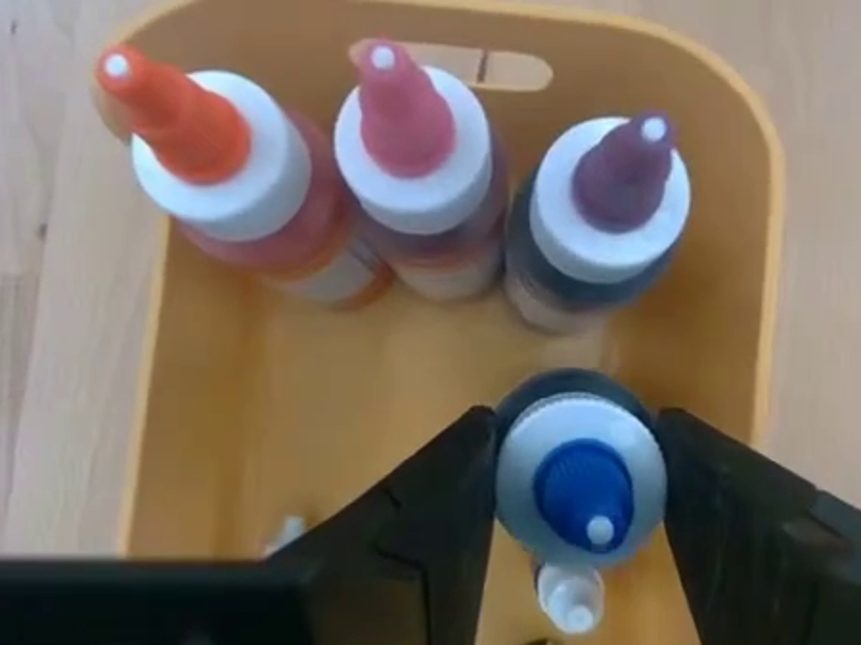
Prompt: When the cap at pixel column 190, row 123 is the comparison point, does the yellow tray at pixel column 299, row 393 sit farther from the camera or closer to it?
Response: Farther

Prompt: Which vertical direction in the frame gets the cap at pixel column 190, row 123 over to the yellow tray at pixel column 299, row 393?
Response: Down

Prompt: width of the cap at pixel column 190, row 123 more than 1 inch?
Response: No

